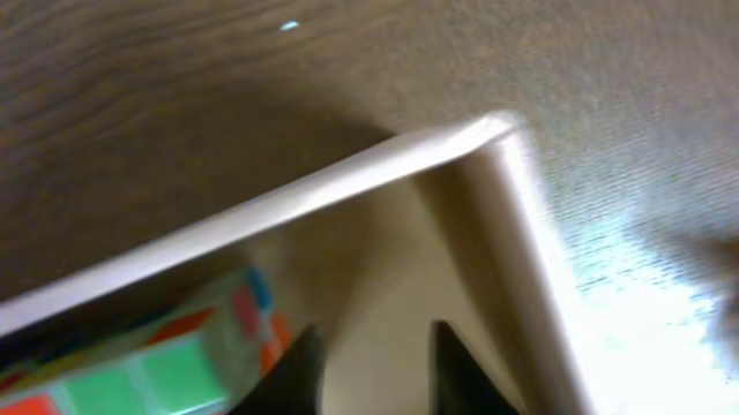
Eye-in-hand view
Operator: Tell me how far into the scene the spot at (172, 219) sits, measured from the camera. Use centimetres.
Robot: 14.1
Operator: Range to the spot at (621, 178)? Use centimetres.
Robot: 14.1
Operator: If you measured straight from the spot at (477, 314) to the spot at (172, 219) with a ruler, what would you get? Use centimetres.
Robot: 12.4
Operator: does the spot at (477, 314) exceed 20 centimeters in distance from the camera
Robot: no
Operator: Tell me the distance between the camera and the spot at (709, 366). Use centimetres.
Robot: 15.5
